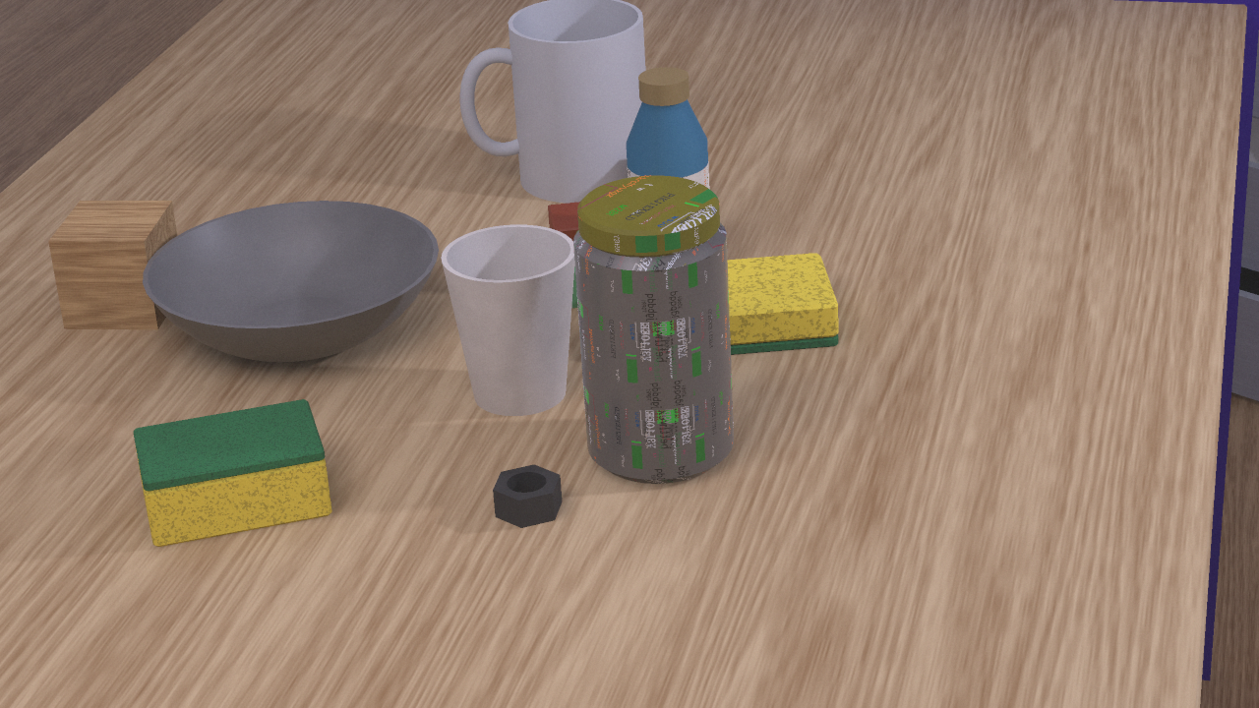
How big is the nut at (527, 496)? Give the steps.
Actual size ≈ 3.5 cm
Edge pixels: (494, 499), (561, 493)
Apparent size = √((561 - 494)² + (499 - 493)²) = 67 px
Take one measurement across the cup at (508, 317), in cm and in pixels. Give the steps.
Actual size ≈ 10.9 cm
Edge pixels: (508, 225), (508, 415)
Apparent size = 415 - 225 = 190 px
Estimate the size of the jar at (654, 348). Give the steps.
Actual size ≈ 16.2 cm
Edge pixels: (647, 176), (660, 483)
Apparent size = √((660 - 647)² + (483 - 176)²) = 307 px
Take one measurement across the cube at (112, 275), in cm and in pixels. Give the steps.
Actual size ≈ 8.2 cm
Edge pixels: (112, 201), (112, 328)
Apparent size = 328 - 201 = 127 px
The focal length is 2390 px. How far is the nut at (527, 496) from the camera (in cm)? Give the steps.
Depth = focal length × actual size / apparent size = 2390 × 3.5 / 67 = 124.9 cm
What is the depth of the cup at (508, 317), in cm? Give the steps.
Depth = focal length × actual size / apparent size = 2390 × 10.9 / 190 = 137.1 cm
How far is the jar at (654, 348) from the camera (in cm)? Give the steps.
Depth = focal length × actual size / apparent size = 2390 × 16.2 / 307 = 126.1 cm
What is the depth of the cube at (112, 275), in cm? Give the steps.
Depth = focal length × actual size / apparent size = 2390 × 8.2 / 127 = 154.3 cm
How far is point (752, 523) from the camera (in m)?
1.237
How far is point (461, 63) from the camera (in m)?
1.855
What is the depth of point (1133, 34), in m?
1.836
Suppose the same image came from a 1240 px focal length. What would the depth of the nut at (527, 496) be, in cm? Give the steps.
Depth = focal length × actual size / apparent size = 1240 × 3.5 / 67 = 64.8 cm
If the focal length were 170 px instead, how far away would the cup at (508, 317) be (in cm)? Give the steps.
Depth = focal length × actual size / apparent size = 170 × 10.9 / 190 = 9.8 cm
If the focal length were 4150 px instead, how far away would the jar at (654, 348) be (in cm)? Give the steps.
Depth = focal length × actual size / apparent size = 4150 × 16.2 / 307 = 219.0 cm
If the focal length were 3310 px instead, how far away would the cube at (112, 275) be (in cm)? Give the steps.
Depth = focal length × actual size / apparent size = 3310 × 8.2 / 127 = 213.7 cm
